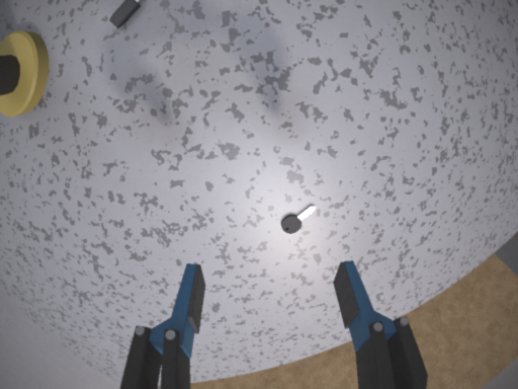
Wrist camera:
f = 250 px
<question>Sideways adjustment for point column 275, row 173? Use centimetres. Round it. Count left as positive.</question>
<answer>-1</answer>
<question>Would you say the key is less than 5 centimeters from the gripper's fingertips?</question>
<answer>No.</answer>
<question>How far should the end effector advance along its axis to be level with the plug? Use centimetres. Round it.</question>
<answer>12</answer>
<question>Compared with the jaws, is point column 458, row 27 on the left or the right?</question>
<answer>right</answer>
<question>To center the gripper on point column 53, row 190, go left or right?</question>
<answer>left</answer>
<question>Along the approach vector, what's the offset from the TCP to point column 53, row 190? Use centimetres. Round it.</question>
<answer>9</answer>
<question>Does the end effector need a leftward or rightward shift to align with the plug?</question>
<answer>left</answer>
